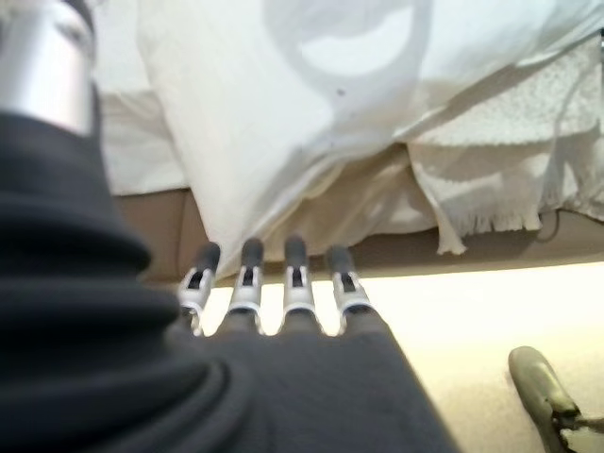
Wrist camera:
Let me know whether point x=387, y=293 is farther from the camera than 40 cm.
Yes.
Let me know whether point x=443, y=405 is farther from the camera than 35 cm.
Yes.
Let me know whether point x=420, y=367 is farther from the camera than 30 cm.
Yes.
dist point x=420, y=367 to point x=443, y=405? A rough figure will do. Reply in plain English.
Around 6 cm.
